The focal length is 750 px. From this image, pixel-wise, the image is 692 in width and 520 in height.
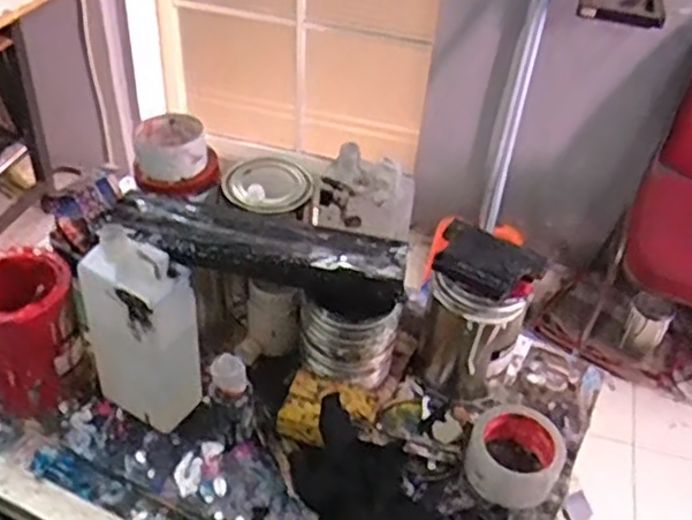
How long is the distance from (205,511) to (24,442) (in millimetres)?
220

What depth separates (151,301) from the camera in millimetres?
691

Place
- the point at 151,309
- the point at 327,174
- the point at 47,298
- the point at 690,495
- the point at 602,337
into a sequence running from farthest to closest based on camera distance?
the point at 602,337 > the point at 690,495 > the point at 327,174 > the point at 47,298 > the point at 151,309

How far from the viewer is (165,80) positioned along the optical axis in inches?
100.29

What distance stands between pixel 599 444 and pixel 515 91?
38.87 inches

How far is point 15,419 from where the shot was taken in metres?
0.809

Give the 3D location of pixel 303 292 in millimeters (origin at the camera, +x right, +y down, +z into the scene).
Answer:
(-44, 33, 770)

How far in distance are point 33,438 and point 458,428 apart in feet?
1.504

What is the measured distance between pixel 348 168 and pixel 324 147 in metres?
1.807

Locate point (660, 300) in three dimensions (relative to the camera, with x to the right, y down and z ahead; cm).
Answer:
(82.4, 10.6, 195.3)

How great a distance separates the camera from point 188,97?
2.611 m

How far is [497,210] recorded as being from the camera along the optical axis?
7.942 ft

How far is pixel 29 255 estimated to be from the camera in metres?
0.791

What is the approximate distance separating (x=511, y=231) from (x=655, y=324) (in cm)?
61.2

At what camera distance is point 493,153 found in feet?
7.513

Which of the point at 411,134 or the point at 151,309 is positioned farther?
the point at 411,134

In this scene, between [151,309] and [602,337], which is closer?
[151,309]

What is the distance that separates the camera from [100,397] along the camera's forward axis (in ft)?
2.723

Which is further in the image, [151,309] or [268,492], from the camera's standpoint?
[268,492]

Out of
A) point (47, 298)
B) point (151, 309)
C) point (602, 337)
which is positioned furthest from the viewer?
point (602, 337)

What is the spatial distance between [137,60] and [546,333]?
1559mm

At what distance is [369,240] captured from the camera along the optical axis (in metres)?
0.808

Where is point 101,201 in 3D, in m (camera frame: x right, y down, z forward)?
(-0.273, -0.066, 0.843)
